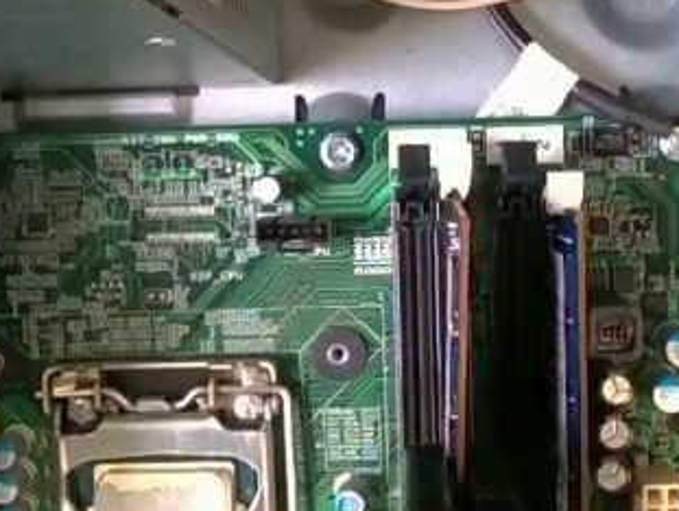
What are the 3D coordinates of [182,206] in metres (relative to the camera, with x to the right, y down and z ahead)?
(-0.034, -0.011, 0.187)

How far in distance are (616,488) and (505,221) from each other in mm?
61

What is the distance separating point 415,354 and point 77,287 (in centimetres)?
7.4

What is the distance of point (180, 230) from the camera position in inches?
7.40

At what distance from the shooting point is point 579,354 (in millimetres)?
168

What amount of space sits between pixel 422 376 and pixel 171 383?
5.4 cm

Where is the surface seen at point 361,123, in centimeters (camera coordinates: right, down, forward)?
(0.5, -2.8, 18.4)

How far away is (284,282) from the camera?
0.19 metres

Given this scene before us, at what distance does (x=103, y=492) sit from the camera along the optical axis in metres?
0.19

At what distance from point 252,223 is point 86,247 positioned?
36 mm

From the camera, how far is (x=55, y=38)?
112 millimetres

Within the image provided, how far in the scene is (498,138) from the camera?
17.5 cm

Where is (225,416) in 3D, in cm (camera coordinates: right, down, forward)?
(-2.4, 3.4, 19.0)

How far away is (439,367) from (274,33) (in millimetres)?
79

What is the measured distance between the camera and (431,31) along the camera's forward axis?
18.8 centimetres

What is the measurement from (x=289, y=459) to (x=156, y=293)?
0.05m

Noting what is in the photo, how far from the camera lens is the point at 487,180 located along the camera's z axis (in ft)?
0.56

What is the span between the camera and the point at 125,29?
106 mm
